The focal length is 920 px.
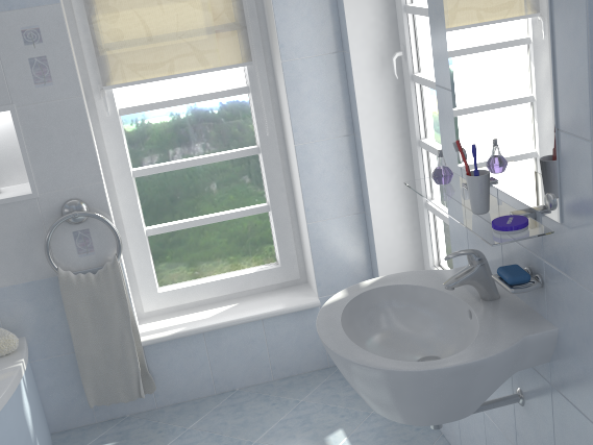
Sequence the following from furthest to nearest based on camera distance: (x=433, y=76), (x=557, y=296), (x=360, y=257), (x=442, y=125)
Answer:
(x=360, y=257) → (x=433, y=76) → (x=442, y=125) → (x=557, y=296)

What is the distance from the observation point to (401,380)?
2.09 m

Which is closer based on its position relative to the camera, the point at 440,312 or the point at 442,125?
the point at 440,312

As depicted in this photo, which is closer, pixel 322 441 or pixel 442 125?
pixel 442 125

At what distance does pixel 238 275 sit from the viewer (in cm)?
404

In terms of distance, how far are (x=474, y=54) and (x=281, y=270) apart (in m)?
1.92

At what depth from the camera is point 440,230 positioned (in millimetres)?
3601

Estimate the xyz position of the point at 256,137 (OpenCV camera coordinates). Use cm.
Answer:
(-16, -35, 391)

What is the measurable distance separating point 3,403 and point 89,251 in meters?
0.72

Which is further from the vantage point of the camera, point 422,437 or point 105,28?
point 105,28

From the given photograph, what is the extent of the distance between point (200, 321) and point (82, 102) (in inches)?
39.7

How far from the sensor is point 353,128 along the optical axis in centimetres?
377

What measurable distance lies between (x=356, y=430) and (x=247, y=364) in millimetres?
671

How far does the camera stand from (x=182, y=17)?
3.70 meters

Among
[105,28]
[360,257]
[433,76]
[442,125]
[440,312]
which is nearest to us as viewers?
[440,312]

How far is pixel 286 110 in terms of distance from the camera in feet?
12.3

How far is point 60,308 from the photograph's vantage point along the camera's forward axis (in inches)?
147

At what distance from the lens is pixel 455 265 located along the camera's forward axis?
9.24ft

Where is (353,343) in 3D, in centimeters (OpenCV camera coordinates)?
(14, 30, 226)

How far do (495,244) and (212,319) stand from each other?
208 cm

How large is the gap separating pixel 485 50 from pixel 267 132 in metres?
1.72

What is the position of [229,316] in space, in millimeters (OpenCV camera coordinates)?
(-280, 395, 3894)

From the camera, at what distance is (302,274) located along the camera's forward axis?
162 inches
